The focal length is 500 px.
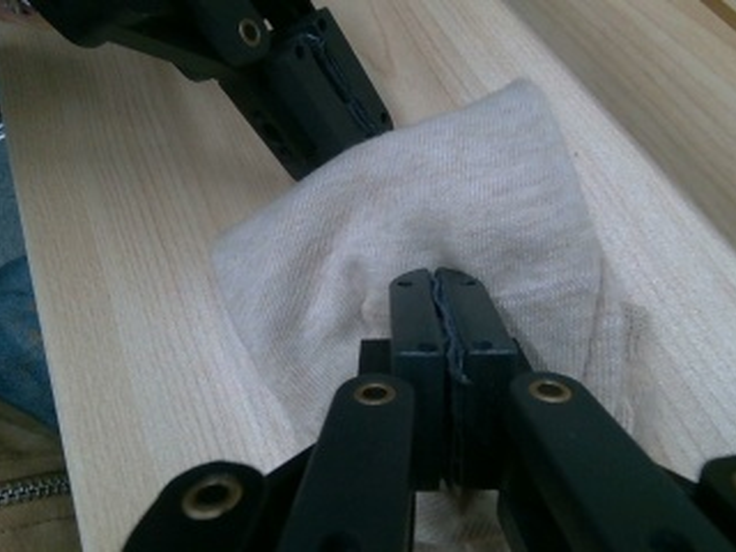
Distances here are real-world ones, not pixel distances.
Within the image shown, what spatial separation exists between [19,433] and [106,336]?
107mm

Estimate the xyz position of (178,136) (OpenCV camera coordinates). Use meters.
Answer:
(-0.061, -0.045, 0.163)

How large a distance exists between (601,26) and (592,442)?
138 mm

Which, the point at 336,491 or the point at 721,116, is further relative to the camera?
the point at 721,116

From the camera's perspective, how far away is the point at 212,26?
9.2 cm

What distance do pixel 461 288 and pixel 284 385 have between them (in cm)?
5.2

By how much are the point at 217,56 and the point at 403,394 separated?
0.076 m

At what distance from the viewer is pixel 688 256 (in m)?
0.114

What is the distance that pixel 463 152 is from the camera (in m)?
0.093

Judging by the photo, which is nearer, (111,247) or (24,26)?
(111,247)

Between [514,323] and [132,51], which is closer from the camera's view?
[514,323]

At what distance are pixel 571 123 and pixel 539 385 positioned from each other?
9.7 cm

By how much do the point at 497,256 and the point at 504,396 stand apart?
3.4 cm

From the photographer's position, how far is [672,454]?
0.329 feet

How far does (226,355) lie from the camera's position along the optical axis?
131mm

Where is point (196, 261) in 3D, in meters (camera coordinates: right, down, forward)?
(-0.048, -0.004, 0.144)

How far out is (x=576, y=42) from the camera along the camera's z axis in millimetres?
144

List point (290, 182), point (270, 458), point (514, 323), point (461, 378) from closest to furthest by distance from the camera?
point (461, 378) < point (514, 323) < point (270, 458) < point (290, 182)

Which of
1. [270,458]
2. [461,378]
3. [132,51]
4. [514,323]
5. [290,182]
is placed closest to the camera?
[461,378]

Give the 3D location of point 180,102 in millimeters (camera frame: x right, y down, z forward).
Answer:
(-62, -58, 169)

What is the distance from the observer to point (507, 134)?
0.304ft

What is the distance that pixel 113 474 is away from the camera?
12.5 cm

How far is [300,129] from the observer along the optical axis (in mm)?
112
